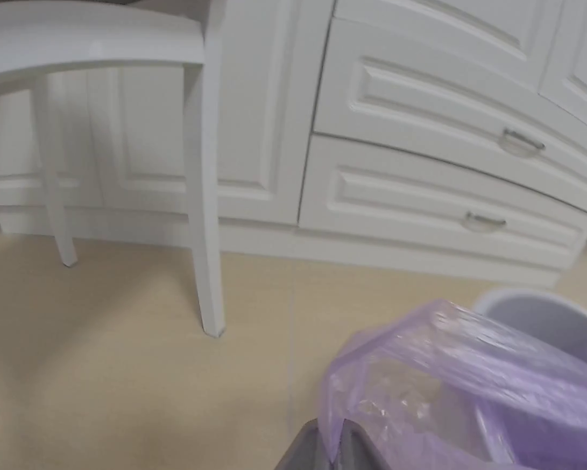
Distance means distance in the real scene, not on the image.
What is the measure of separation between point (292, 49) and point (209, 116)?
9.13 inches

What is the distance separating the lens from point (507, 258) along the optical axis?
581 mm

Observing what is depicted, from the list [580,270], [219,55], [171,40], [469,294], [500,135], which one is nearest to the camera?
[171,40]

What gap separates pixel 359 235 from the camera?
0.569 m

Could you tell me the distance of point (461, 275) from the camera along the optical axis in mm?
616

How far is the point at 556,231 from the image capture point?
522 millimetres

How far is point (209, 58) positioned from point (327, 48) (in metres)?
0.240

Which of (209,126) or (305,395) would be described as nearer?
(209,126)

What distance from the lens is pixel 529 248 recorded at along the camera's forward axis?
0.556 metres

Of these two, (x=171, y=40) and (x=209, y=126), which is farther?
(x=209, y=126)

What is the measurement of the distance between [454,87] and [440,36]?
88 millimetres

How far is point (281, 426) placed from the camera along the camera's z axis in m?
0.290

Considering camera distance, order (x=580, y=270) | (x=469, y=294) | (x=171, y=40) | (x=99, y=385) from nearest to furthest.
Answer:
(x=171, y=40) < (x=99, y=385) < (x=469, y=294) < (x=580, y=270)

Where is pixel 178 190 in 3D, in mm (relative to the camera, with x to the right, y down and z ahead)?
(-218, -87, 520)

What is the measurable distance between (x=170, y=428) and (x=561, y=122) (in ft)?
2.747

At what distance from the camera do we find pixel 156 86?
0.427 m

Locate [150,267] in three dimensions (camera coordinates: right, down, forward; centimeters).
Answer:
(-28.4, 5.7, 52.6)

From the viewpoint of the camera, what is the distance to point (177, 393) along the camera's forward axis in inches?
12.28

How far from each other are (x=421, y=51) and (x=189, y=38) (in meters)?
0.358

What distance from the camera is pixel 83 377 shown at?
1.009ft

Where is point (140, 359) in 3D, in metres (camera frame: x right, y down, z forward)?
(-0.223, 0.168, 0.349)

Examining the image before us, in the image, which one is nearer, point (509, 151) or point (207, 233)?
point (207, 233)

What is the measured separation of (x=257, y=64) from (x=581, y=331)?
0.532 m
